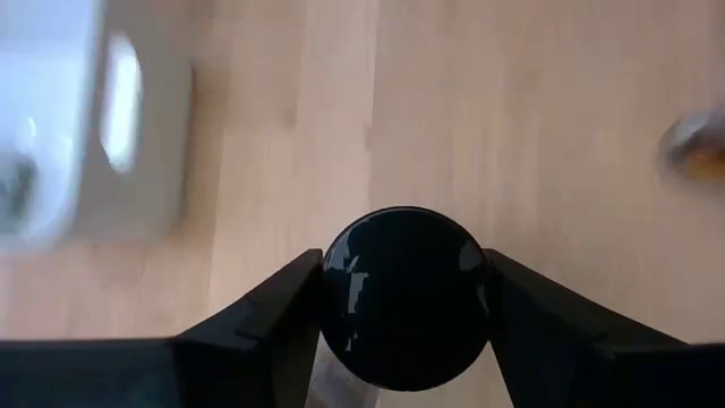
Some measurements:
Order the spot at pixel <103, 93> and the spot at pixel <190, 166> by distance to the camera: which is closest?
the spot at pixel <103, 93>

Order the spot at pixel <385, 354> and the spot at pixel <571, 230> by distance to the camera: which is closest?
the spot at pixel <385, 354>

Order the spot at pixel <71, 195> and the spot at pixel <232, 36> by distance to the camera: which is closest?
the spot at pixel <71, 195>

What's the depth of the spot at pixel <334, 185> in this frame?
21.7 cm

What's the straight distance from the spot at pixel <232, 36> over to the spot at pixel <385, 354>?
22.8 cm

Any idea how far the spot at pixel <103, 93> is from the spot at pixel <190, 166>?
7.3 cm

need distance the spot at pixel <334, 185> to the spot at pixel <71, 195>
12.3 cm

